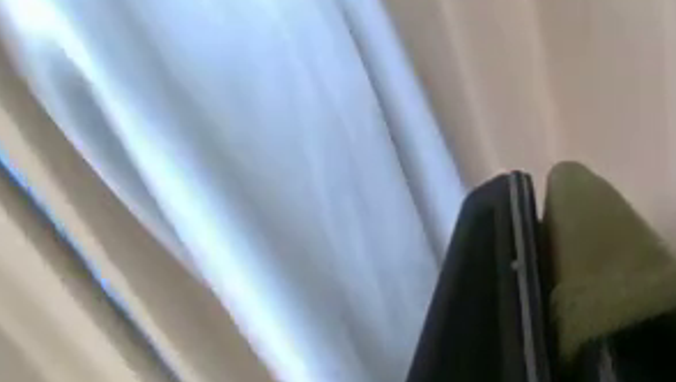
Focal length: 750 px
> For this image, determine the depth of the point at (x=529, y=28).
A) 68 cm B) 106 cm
A
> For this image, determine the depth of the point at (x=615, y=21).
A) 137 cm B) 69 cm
B
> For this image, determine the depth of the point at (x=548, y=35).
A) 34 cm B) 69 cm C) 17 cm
B
